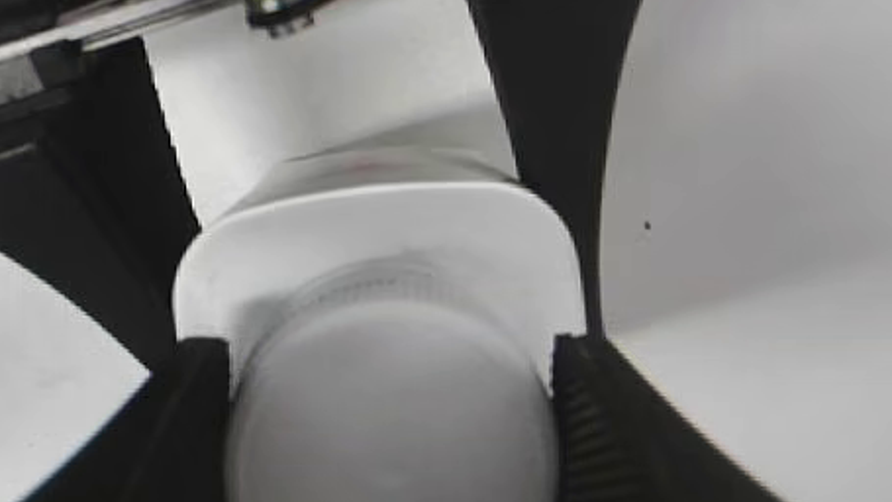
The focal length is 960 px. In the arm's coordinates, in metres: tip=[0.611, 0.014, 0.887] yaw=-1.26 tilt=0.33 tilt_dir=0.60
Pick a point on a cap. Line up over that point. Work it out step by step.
Cap: at (391, 469)
Going straight down, the gripper lands at: (394, 411)
Offset right in the image ≈ 0.002 m
Offset up in the image ≈ 0.002 m
Image right, in the arm's axes = (cos(yaw), sin(yaw)) = (cos(-1.26), sin(-1.26)) = (0.306, -0.952)
Image up, in the arm's axes = (-sin(yaw), cos(yaw)) = (0.952, 0.306)
Move = offset right · image right + offset up · image up = 0.002 · (0.306, -0.952) + 0.002 · (0.952, 0.306) = (0.003, -0.001) m
New position = tip + move = (0.611, 0.014) + (0.003, -0.001) = (0.614, 0.013) m
Length of the move = √(0.003² + (-0.001)²) = 0.003 m
Lined up already (within 0.02 m)? 0.003 < 0.02, so yes
